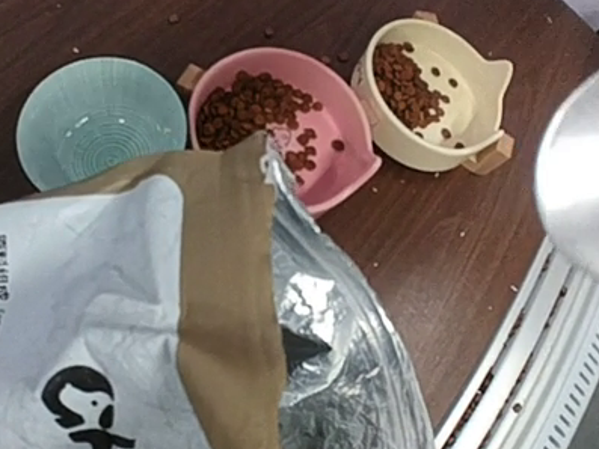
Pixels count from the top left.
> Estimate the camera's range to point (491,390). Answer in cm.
38.1 centimeters
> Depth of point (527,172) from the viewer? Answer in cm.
46.0 centimeters
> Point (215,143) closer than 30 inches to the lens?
yes
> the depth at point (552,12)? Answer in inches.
22.2 inches
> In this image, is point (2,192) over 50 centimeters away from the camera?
no
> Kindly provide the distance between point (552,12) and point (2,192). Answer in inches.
25.4 inches
